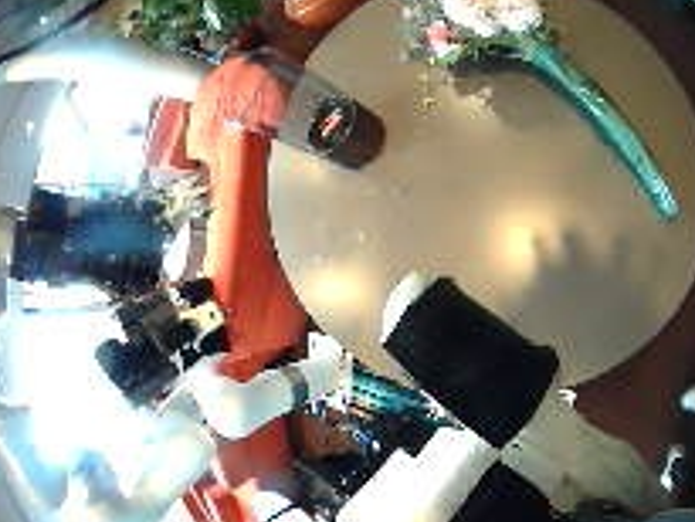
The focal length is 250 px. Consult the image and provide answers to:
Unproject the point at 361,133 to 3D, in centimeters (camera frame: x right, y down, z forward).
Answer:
(2.2, -21.2, 40.8)

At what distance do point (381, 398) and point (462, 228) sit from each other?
1.304 ft

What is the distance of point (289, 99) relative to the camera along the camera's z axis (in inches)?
12.44

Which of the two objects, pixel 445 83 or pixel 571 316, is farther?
pixel 445 83

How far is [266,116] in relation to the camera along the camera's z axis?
0.322 meters

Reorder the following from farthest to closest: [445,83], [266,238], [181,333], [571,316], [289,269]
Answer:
[266,238], [289,269], [445,83], [571,316], [181,333]

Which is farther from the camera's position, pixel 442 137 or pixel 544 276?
pixel 442 137

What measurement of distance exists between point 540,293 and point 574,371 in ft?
0.389

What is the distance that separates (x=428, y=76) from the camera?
403 mm

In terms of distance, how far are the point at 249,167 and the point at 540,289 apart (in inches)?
43.09

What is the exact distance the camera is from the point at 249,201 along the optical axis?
1.051m

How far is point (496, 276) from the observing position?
32.8 centimetres

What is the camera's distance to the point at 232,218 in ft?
3.390

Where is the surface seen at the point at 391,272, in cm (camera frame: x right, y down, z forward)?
(7.5, 1.9, 43.3)

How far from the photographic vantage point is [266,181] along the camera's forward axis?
1.094 m

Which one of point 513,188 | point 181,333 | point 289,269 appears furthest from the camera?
point 289,269

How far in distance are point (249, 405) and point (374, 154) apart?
1.615ft

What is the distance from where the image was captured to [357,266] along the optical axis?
1.567ft

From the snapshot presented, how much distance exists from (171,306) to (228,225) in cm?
93.0

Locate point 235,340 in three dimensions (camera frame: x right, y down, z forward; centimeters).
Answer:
(-54.6, 37.2, 113.4)

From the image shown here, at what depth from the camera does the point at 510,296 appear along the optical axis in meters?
0.314

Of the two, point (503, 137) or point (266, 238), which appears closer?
point (503, 137)

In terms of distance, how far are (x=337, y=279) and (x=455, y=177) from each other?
28.4 cm
